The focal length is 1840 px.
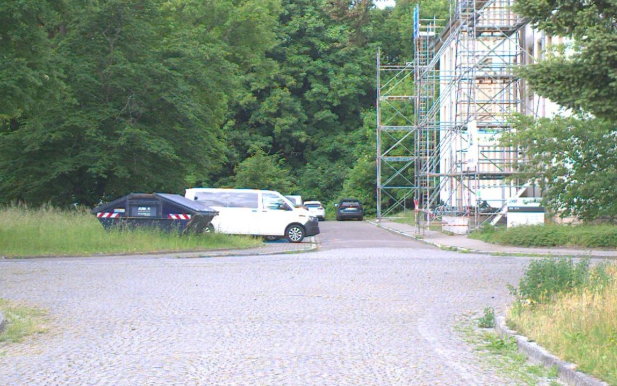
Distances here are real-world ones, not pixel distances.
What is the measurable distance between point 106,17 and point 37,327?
4870 centimetres

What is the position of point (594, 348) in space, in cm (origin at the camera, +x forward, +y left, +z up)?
(1770, -275, -148)

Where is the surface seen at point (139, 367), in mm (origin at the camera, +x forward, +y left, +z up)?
(17296, 1591, -1630)

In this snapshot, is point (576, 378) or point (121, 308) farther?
point (121, 308)

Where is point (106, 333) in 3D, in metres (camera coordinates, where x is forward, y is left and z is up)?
(22.69, 2.49, -1.71)

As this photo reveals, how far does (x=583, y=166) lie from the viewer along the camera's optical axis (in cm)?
5687

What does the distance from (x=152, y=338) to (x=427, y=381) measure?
6.18 meters

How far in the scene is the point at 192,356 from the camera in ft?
61.8

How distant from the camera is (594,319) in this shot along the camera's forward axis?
67.6 feet

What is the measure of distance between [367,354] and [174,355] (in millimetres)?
2018

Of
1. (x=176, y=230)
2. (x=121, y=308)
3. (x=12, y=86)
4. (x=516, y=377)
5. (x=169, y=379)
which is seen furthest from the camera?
(x=12, y=86)

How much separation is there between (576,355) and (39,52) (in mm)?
53998

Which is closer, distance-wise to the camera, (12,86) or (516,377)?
(516,377)

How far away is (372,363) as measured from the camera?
1806cm

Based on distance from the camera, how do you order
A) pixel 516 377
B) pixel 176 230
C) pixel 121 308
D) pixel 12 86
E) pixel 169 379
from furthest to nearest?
1. pixel 12 86
2. pixel 176 230
3. pixel 121 308
4. pixel 516 377
5. pixel 169 379

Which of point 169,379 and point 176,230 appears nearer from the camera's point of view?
point 169,379

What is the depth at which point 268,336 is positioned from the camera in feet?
70.5

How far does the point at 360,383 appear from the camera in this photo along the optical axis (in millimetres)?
15845

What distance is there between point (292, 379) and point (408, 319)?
8826 millimetres

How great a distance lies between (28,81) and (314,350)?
5101 centimetres

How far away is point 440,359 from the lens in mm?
18676

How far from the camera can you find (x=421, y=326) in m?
23.7

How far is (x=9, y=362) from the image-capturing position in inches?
746
